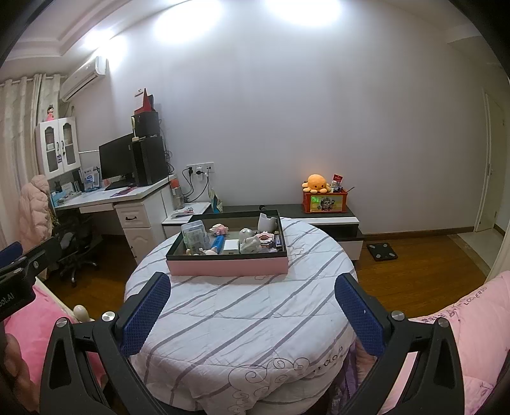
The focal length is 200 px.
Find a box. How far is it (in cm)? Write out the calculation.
Position in the image: (319, 202)
Edges: (325, 193), (325, 213)
Apparent size = 213 - 193 = 20 px
Actual size ≈ 14.8 cm
Distance = focal length · actual size / apparent size = 200 · 14.8 / 20 = 148.0 cm
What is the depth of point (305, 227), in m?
0.606
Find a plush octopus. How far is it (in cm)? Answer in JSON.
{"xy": [316, 183], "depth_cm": 135.7}
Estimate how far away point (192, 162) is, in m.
1.597
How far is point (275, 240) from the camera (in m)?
0.517
